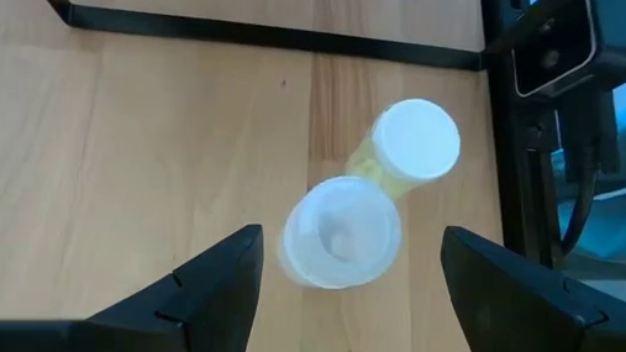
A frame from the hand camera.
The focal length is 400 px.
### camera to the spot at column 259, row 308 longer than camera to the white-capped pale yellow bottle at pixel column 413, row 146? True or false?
True

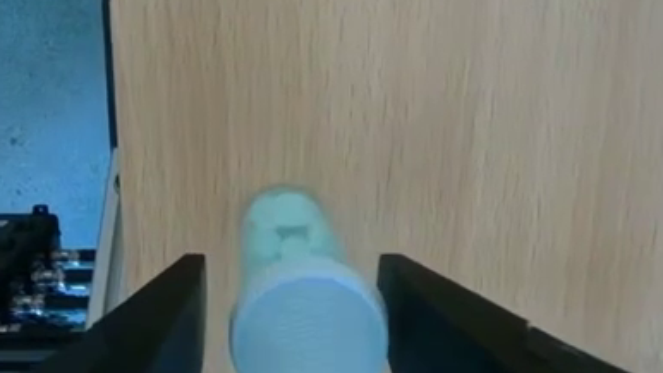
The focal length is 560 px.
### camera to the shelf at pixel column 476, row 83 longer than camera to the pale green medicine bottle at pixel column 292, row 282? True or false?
True

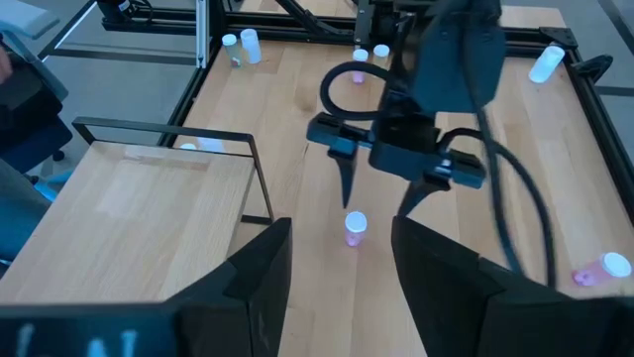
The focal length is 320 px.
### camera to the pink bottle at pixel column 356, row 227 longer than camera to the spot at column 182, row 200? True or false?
True

